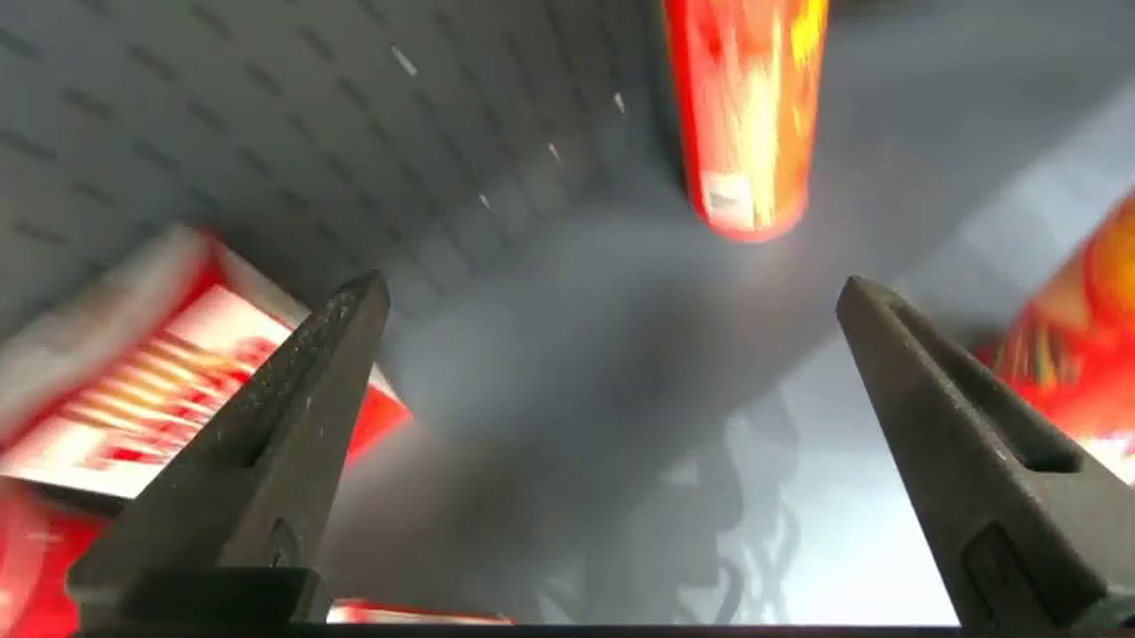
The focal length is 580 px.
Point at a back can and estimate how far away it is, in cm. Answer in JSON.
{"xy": [745, 107], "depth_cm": 25.3}
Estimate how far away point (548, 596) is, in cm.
26.3
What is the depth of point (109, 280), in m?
0.233
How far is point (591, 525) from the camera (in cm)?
27.4
